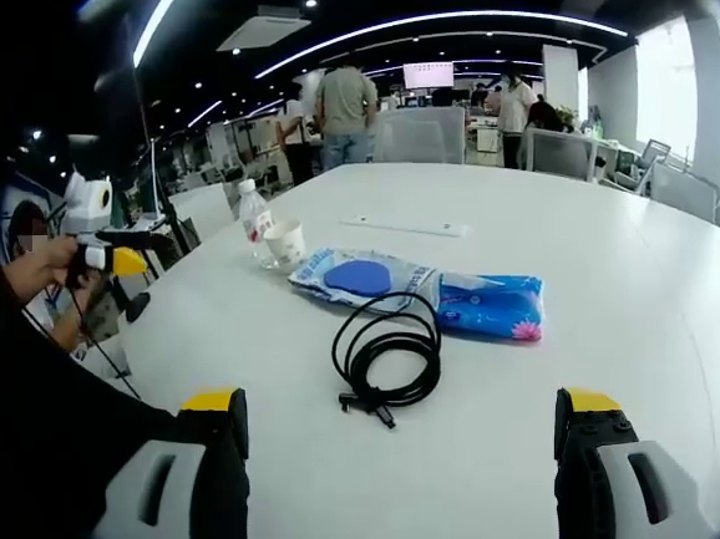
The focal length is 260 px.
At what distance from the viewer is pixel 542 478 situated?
0.435 ft

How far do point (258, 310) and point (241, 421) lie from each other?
358mm

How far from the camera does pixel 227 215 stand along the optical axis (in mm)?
2242

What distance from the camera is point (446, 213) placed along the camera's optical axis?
0.59m

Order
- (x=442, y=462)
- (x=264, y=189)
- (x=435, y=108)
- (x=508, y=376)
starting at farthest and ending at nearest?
(x=264, y=189) → (x=435, y=108) → (x=508, y=376) → (x=442, y=462)

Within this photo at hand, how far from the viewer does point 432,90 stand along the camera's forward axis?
10.327ft

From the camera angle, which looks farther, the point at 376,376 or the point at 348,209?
the point at 348,209

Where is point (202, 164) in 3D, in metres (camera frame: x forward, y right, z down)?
(4.420, -3.310, -2.127)

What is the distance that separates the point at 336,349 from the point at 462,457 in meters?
0.20

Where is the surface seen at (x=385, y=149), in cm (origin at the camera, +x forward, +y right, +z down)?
(127.8, 11.9, -62.7)

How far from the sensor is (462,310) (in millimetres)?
296

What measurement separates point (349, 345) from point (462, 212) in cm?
44.5

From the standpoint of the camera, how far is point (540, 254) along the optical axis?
395 millimetres

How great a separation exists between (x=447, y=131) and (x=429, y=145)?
0.12m

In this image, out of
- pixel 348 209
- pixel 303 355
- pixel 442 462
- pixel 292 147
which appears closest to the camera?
pixel 442 462

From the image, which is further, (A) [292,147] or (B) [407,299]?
(A) [292,147]

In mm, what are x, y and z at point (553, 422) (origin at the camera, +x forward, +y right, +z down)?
(173, 183, 152)

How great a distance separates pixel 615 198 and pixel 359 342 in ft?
3.18

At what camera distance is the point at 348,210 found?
2.344 ft

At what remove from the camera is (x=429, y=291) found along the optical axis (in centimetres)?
36.7

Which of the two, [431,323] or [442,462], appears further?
[431,323]

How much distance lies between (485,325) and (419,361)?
0.09 m

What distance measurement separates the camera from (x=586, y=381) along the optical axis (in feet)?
0.63
